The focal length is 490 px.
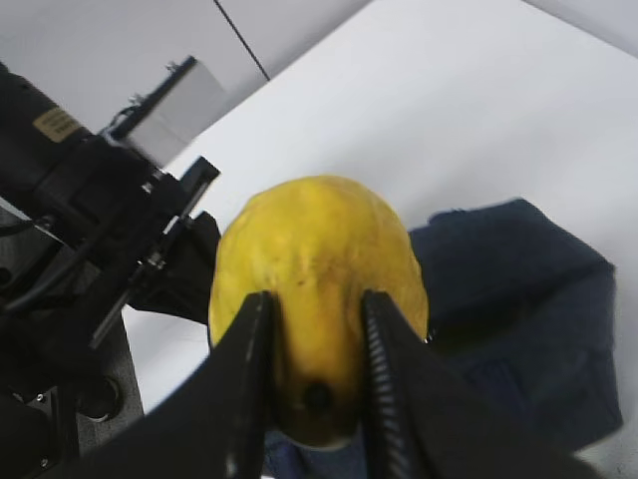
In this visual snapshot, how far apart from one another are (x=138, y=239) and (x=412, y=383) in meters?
0.244

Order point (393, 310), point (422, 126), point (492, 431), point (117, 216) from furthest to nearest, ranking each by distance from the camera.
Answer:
point (422, 126), point (117, 216), point (393, 310), point (492, 431)

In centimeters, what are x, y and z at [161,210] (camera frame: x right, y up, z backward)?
(-9.8, 0.7, -30.1)

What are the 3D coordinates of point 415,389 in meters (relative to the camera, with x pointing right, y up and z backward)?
(0.015, -0.026, -0.076)

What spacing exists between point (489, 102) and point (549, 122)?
76 mm

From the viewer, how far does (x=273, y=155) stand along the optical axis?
0.681 meters

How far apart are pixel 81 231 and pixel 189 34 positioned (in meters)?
0.485

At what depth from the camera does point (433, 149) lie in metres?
0.562

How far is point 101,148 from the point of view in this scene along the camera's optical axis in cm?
28.6

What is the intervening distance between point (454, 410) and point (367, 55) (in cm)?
70.8

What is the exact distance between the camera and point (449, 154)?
0.549 meters

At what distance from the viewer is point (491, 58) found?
1.992ft

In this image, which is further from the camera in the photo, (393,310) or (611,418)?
(611,418)

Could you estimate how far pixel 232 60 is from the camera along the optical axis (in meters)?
0.737

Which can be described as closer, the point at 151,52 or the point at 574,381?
the point at 574,381

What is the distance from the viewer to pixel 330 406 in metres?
0.096

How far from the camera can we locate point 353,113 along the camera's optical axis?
0.660m

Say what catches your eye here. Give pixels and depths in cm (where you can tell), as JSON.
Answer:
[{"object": "pear", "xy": [319, 259], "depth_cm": 11.1}, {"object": "bag", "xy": [518, 290]}]
